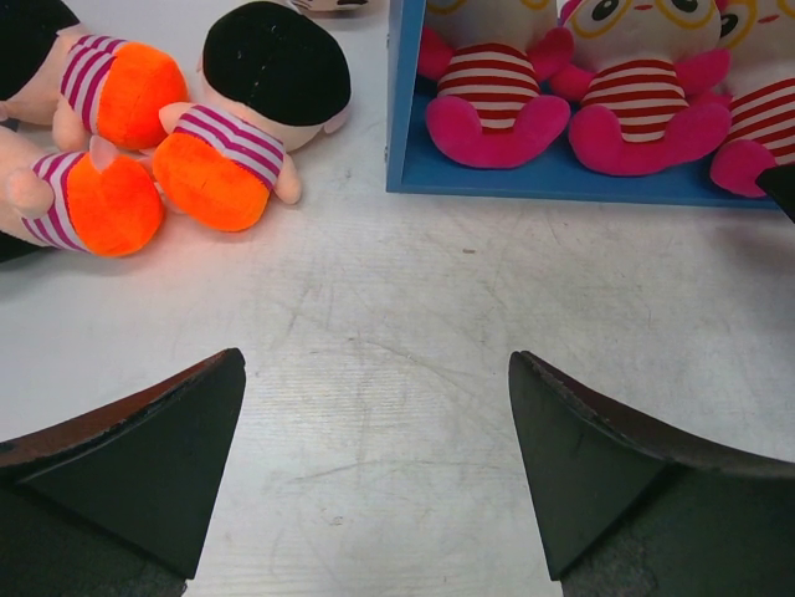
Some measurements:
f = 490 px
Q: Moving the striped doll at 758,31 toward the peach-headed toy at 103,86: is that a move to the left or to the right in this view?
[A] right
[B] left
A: [B]
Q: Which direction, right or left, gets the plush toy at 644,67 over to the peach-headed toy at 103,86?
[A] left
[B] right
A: [A]
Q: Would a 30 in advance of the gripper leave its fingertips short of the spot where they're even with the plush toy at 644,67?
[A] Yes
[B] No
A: [B]
